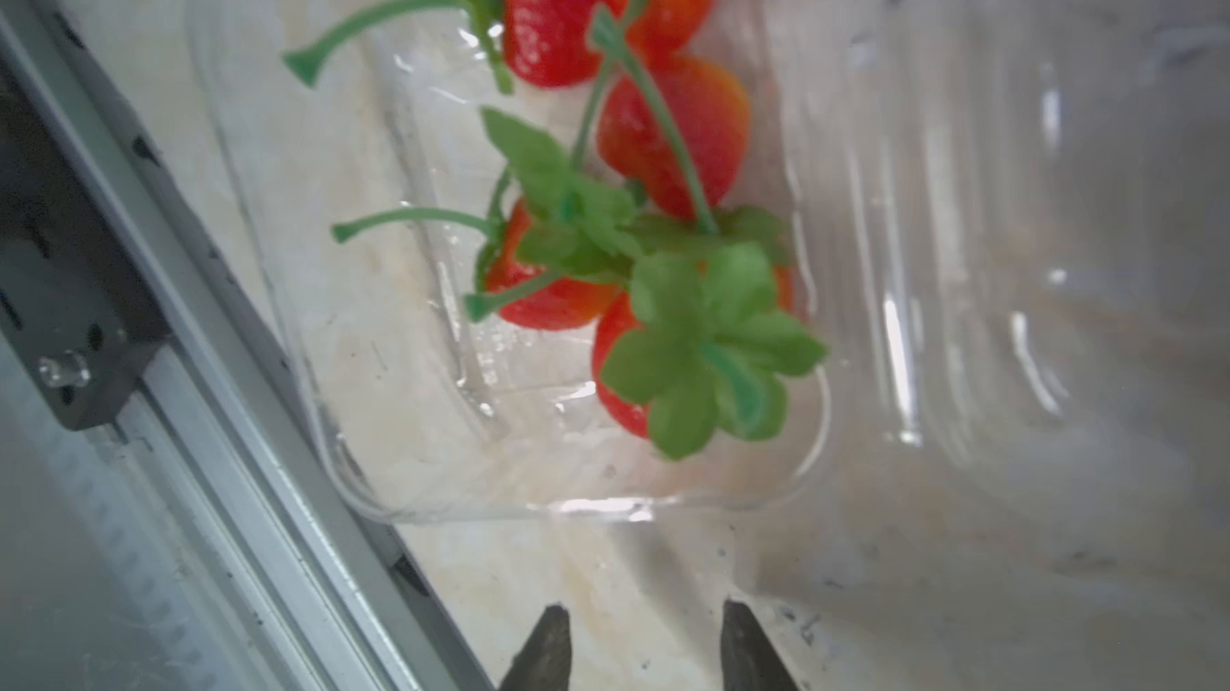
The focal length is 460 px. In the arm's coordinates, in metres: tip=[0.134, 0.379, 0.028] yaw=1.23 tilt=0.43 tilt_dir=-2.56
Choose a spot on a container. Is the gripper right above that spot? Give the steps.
Container: pixel (1033, 92)
Spot straight below the gripper: (666, 576)
Offset right in the picture ≈ 0.053 m
Offset up in the picture ≈ 0.089 m
Picture right, in the arm's axes = (cos(yaw), sin(yaw)) = (cos(1.23), sin(1.23)) = (0.334, 0.942)
Picture up, in the arm's axes = (-sin(yaw), cos(yaw)) = (-0.942, 0.334)
Move = offset right × picture right + offset up × picture up = 0.053 × (0.334, 0.942) + 0.089 × (-0.942, 0.334) = (-0.066, 0.080) m
Target = tip + move = (0.134, 0.379) + (-0.066, 0.080) = (0.068, 0.459) m
Length of the move = √((-0.066)² + 0.080²) = 0.104 m
Lined up (within 0.02 m)? 0.104 ≥ 0.02, so no
